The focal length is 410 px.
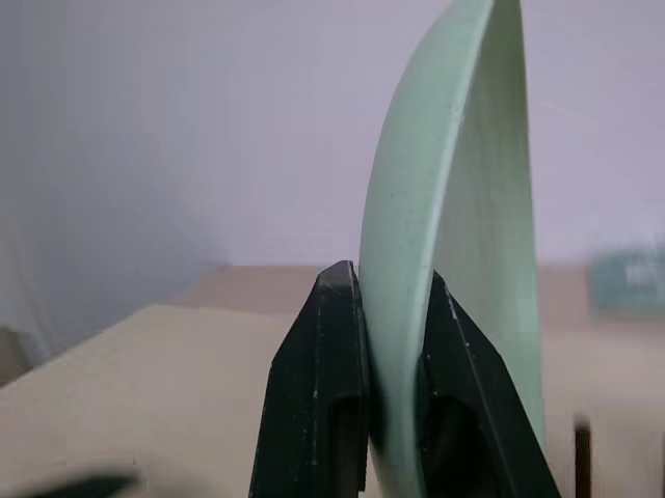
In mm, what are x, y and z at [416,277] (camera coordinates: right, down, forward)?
(13, 4, 62)

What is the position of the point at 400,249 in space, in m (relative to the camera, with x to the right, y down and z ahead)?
(0.011, 0.000, 0.064)

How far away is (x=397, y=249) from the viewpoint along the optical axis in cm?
6.4

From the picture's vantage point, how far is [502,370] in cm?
6.1

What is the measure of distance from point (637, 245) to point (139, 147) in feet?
2.968

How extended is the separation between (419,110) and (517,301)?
0.499 ft

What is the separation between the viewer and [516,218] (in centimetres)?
18.4

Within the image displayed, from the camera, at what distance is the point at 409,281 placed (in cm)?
6.2

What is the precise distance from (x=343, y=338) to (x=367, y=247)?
0.057 feet

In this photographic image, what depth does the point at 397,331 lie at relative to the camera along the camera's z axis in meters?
0.063

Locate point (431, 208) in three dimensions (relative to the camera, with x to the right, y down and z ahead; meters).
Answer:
(0.015, -0.006, 0.061)

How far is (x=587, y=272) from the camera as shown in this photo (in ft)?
1.694

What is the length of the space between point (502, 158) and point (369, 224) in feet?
0.386

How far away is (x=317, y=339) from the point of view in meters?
0.063

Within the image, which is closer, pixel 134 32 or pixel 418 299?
pixel 418 299

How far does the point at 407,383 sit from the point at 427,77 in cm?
5.0

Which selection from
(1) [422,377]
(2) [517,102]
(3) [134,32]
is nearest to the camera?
(1) [422,377]

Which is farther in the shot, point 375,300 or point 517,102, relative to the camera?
point 517,102

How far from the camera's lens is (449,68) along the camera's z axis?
0.212 feet

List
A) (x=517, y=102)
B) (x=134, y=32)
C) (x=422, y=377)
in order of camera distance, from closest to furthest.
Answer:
(x=422, y=377) < (x=517, y=102) < (x=134, y=32)

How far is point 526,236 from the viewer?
0.189m

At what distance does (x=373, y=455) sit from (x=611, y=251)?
59.0 centimetres
